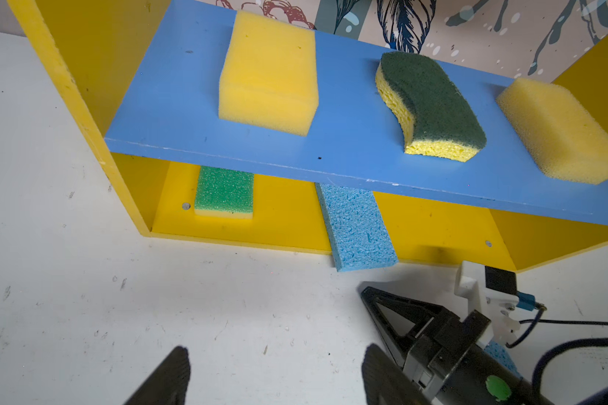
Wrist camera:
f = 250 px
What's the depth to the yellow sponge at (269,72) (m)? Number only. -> 0.180
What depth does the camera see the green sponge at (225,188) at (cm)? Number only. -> 29.4
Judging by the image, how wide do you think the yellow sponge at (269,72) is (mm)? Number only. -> 68
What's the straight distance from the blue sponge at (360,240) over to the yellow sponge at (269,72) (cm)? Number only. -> 20.7
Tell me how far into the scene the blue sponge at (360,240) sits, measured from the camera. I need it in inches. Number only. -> 11.9
